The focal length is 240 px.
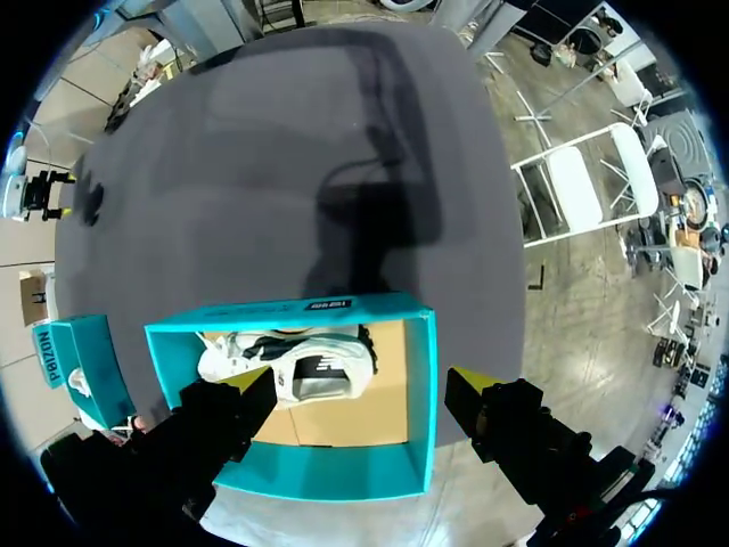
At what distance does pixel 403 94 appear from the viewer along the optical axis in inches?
13.58

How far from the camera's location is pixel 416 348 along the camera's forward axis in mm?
294

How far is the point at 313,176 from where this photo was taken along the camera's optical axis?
0.354 metres

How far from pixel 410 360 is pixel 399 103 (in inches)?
17.21

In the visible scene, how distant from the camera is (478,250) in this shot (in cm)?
36.5

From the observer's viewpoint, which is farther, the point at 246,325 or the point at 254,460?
the point at 254,460

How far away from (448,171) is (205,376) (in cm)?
51.9

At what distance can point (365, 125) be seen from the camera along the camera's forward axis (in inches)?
13.74

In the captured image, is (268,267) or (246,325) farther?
(268,267)

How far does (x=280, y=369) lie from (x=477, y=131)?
1.652 feet

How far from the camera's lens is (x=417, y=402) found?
0.302 meters

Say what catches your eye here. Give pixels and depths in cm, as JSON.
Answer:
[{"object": "white shoe", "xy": [291, 360], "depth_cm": 27.1}]

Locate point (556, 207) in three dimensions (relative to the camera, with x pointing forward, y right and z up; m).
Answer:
(1.123, 1.243, 0.453)

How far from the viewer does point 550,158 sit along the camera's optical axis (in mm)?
690

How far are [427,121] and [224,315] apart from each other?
0.446 meters

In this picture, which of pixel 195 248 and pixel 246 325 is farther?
pixel 195 248

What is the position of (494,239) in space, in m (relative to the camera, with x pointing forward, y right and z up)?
(0.365, 0.227, 0.066)

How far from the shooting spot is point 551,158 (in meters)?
0.690
